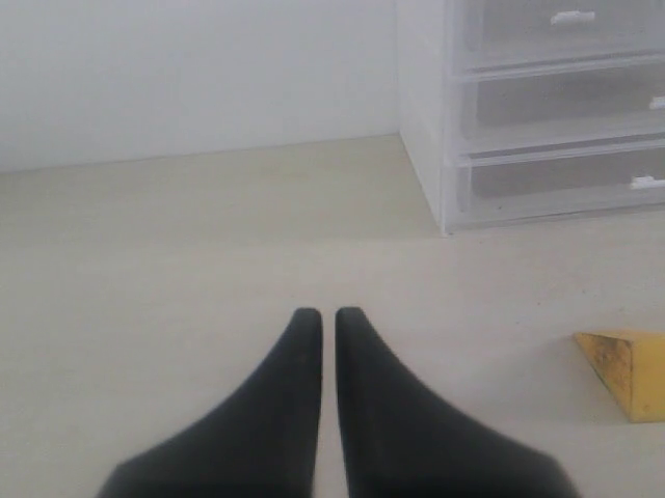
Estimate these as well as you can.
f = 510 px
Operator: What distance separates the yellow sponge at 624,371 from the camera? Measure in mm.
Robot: 297 mm
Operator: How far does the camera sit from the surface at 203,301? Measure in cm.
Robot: 43 cm
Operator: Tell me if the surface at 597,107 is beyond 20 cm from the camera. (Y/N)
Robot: Y
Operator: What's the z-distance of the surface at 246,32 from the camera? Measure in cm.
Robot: 60 cm
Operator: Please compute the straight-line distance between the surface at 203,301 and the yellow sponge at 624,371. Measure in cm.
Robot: 30 cm
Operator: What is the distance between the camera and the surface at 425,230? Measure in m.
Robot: 0.48 m
